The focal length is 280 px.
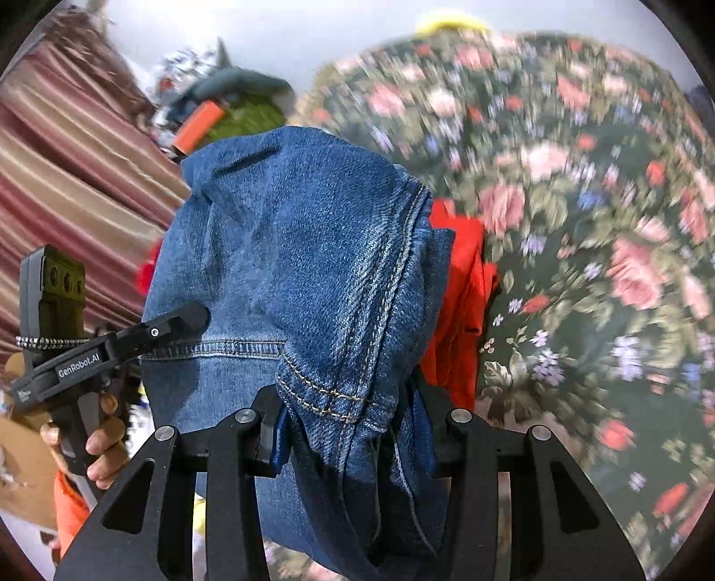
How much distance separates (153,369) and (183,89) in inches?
59.43

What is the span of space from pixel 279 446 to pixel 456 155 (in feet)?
1.027

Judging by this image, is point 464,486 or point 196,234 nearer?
point 464,486

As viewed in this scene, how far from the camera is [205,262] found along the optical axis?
0.517 ft

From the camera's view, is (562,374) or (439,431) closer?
(439,431)

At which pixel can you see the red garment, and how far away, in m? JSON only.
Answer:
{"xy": [465, 304], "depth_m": 0.177}

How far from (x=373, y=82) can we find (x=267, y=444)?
38.2cm

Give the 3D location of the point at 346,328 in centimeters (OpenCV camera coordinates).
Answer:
(-0.1, 1.1, 9.1)

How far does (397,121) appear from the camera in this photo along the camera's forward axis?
272 millimetres

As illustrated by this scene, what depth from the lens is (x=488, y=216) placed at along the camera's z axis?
0.217m

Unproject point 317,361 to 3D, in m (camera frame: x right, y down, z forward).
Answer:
(-0.011, 0.022, 0.089)

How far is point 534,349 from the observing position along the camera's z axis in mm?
138

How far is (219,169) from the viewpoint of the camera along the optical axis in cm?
13.9

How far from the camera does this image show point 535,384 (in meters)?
0.126

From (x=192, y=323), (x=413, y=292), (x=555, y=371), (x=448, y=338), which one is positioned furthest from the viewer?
(x=448, y=338)

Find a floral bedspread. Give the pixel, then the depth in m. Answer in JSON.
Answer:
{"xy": [581, 224], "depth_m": 0.141}

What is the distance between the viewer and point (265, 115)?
1.201m

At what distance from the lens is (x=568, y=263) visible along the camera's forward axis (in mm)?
144

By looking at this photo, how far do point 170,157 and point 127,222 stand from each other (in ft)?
1.473

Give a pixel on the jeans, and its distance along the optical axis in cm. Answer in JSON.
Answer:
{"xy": [295, 286], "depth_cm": 10.3}
